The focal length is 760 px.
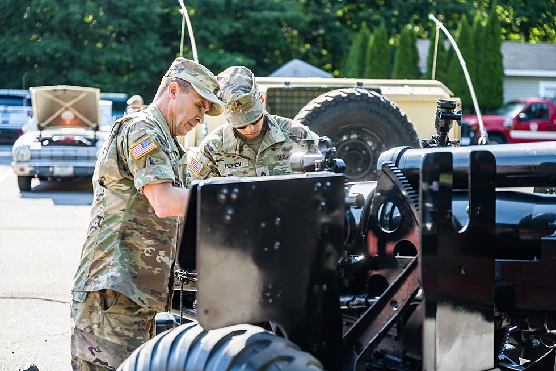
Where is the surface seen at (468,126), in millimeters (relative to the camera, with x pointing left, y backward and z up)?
(-5488, -21906, 1685)

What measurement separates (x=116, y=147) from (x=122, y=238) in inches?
13.8

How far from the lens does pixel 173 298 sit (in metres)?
3.38

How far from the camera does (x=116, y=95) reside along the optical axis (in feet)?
85.2

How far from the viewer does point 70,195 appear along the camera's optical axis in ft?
43.3

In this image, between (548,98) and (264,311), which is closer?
(264,311)

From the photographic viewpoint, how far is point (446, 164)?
2227 mm

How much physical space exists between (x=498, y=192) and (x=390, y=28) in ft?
108

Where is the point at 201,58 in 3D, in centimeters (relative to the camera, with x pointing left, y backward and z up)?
(286, -2831, 471)

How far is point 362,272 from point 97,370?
3.58 feet

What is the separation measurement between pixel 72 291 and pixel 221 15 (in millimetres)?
28258

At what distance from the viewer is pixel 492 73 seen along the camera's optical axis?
2769cm

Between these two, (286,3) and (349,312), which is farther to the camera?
(286,3)

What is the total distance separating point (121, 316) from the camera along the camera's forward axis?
291cm

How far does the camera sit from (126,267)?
2.89 metres

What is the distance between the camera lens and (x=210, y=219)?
2049 millimetres

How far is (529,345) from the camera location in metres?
3.12

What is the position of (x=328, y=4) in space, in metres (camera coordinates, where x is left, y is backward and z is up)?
(-2.21, -33.38, 7.95)

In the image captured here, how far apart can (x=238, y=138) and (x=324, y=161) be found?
1.95 meters

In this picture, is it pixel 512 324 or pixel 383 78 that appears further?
pixel 383 78

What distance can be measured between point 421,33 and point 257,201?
3476cm

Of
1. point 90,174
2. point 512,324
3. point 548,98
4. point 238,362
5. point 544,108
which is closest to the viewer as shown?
point 238,362

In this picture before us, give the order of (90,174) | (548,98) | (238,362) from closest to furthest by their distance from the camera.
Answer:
1. (238,362)
2. (90,174)
3. (548,98)
